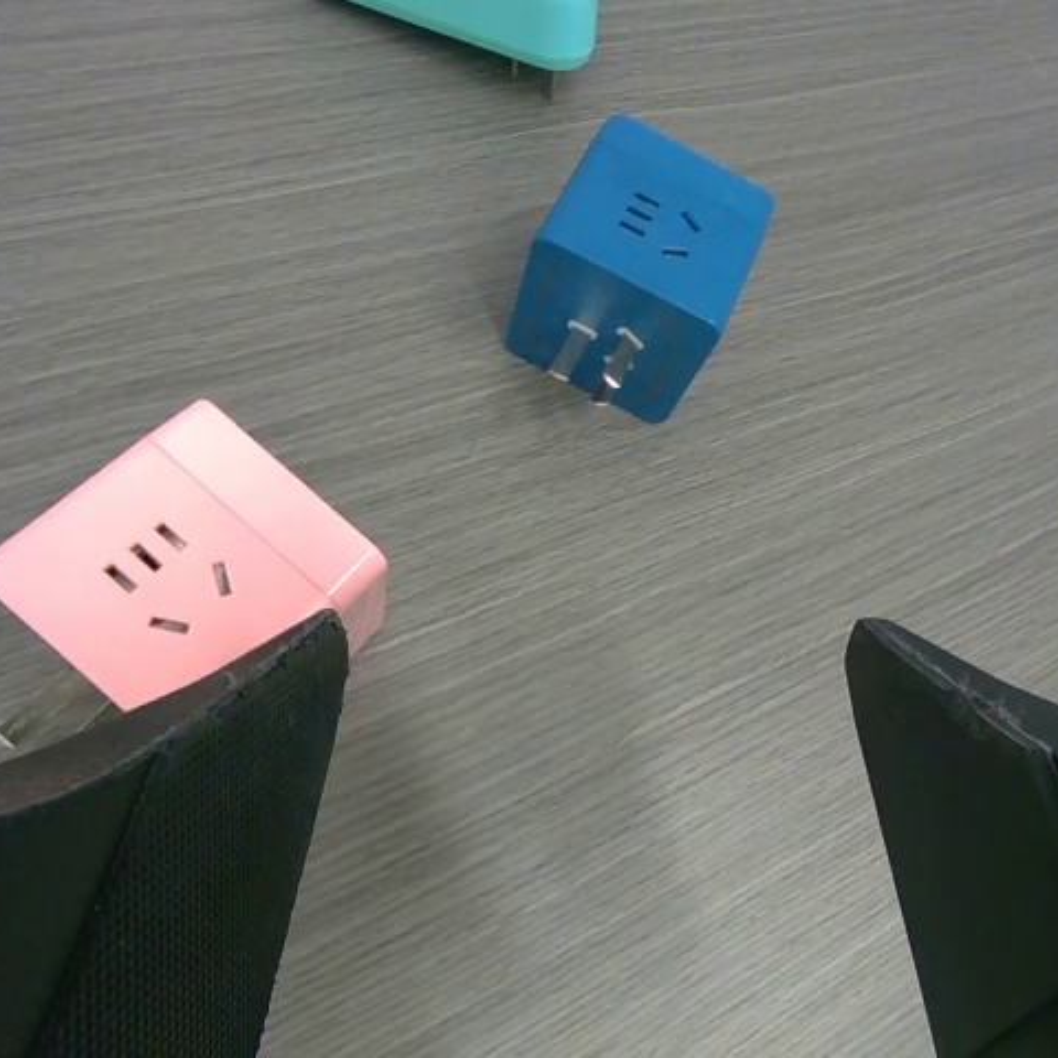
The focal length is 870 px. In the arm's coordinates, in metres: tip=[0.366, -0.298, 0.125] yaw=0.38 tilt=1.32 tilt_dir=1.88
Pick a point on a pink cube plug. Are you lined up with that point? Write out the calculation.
Pink cube plug: pixel (173, 578)
Where the gripper would land if lowered straight down: (512, 755)
Gap right in the image: about -0.081 m
Gap up in the image: about 0.021 m
Image right, in the arm's axes = (cos(yaw), sin(yaw)) = (cos(0.38), sin(0.38)) = (0.929, 0.371)
Image up, in the arm's axes = (-sin(yaw), cos(yaw)) = (-0.371, 0.929)
Move = gap right * image right + gap up * image up = -0.081 * (0.929, 0.371) + 0.021 * (-0.371, 0.929) = (-0.083, -0.011) m
New position = tip + move = (0.366, -0.298) + (-0.083, -0.011) = (0.283, -0.309) m
Length of the move = sqrt((-0.083)^2 + (-0.011)^2) = 0.084 m
Lined up (within 0.02 m)? 0.084 >= 0.02, so no
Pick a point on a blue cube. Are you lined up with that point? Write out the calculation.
Blue cube: pixel (642, 270)
Where the gripper would land if lowered straight down: (512, 755)
Gap right in the image: about 0.021 m
Gap up in the image: about 0.124 m
Image right, in the arm's axes = (cos(yaw), sin(yaw)) = (cos(0.38), sin(0.38)) = (0.929, 0.371)
Image up, in the arm's axes = (-sin(yaw), cos(yaw)) = (-0.371, 0.929)
Move = gap right * image right + gap up * image up = 0.021 * (0.929, 0.371) + 0.124 * (-0.371, 0.929) = (-0.026, 0.123) m
New position = tip + move = (0.366, -0.298) + (-0.026, 0.123) = (0.340, -0.175) m
Length of the move = sqrt((-0.026)^2 + 0.123^2) = 0.126 m
Lined up (within 0.02 m)? 0.126 >= 0.02, so no
